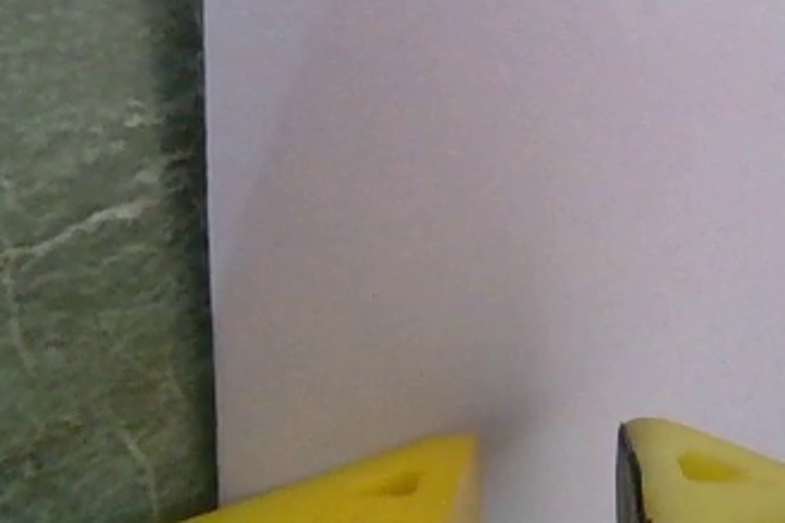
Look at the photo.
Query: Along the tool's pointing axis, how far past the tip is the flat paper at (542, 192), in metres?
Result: Approx. 0.015 metres.
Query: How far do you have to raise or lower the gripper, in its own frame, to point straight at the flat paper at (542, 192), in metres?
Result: Up by 0.024 metres.
